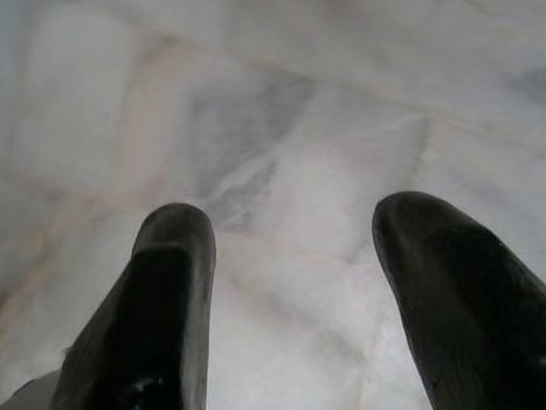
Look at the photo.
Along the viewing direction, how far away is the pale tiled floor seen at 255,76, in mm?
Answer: Roughly 675 mm.
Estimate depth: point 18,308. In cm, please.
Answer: Roughly 61.2 cm.
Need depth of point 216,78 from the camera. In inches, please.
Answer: Roughly 26.3 in.
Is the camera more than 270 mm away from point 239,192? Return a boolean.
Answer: True
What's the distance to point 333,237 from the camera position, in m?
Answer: Roughly 0.673 m.
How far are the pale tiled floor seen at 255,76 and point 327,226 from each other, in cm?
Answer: Roughly 23.8 cm.
